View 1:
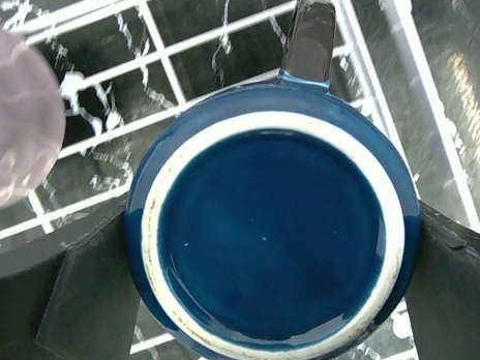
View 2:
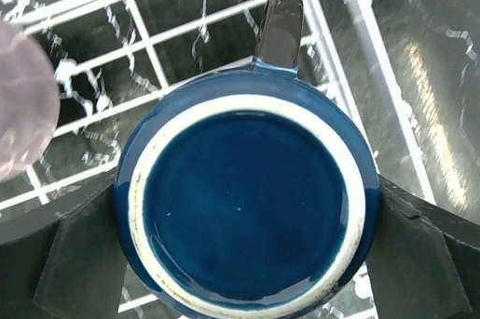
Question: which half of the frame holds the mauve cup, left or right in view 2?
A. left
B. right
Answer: A

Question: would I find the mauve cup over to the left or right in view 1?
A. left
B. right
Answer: A

